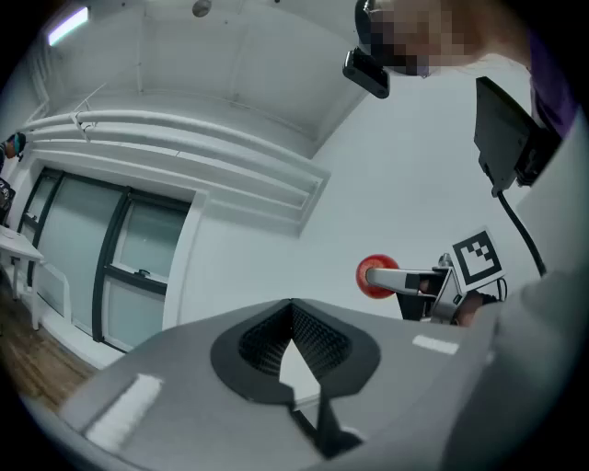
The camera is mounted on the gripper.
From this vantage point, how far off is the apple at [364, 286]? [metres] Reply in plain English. The camera sees the apple at [364, 286] at a depth of 0.234 m.
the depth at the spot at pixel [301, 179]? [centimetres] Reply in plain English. The estimated depth of the spot at pixel [301, 179] from the camera is 121.5 cm.
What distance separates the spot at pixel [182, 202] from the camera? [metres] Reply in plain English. The spot at pixel [182, 202] appears at a camera distance of 1.168 m.
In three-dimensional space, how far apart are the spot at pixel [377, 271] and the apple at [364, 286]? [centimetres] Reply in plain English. The spot at pixel [377, 271] and the apple at [364, 286] are 4.2 cm apart.
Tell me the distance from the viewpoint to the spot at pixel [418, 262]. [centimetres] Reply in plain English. The spot at pixel [418, 262] is at a depth of 45.7 cm.
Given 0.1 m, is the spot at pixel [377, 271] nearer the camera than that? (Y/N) N
